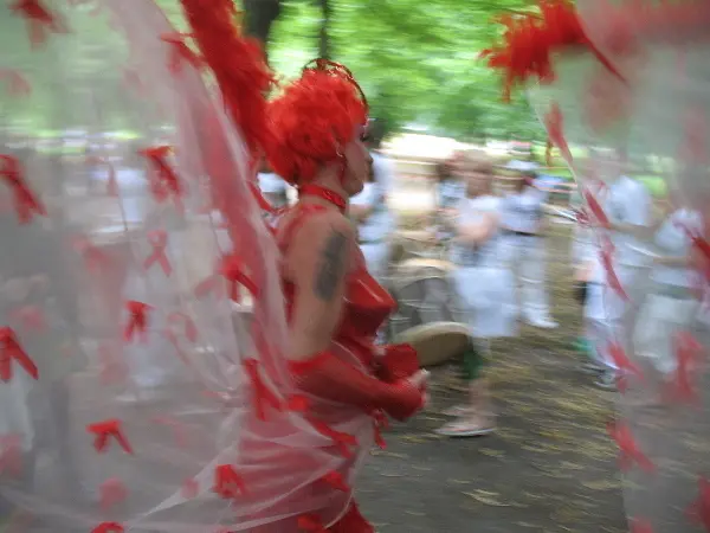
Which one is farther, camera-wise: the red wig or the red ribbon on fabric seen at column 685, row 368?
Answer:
red wig
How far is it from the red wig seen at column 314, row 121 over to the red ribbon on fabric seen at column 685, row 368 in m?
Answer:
1.19
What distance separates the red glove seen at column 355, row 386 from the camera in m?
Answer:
2.92
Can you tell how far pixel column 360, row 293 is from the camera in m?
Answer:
3.03
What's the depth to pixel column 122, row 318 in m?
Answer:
2.62
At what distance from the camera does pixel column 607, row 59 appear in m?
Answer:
2.44
